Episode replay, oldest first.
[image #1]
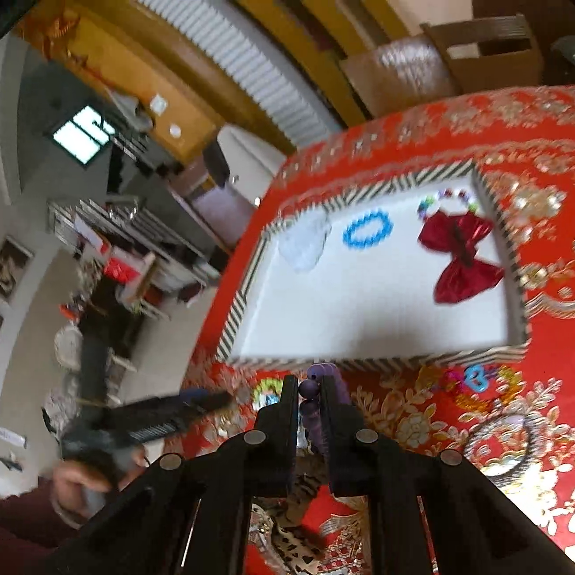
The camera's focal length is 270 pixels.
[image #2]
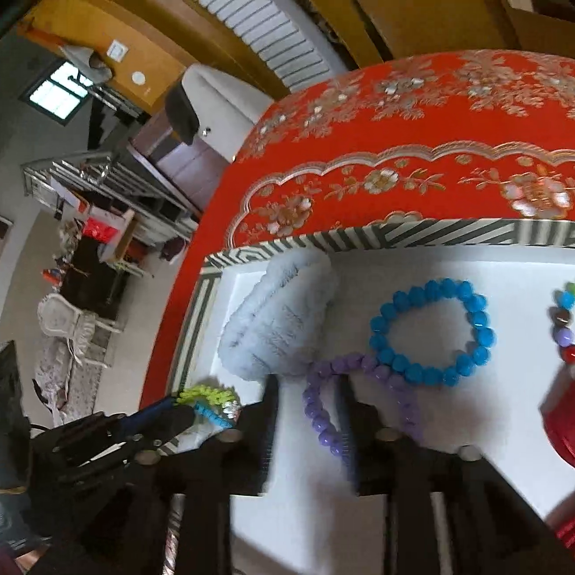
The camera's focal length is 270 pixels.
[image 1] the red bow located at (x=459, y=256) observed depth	21 cm.
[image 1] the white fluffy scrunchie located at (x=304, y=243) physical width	6 cm.
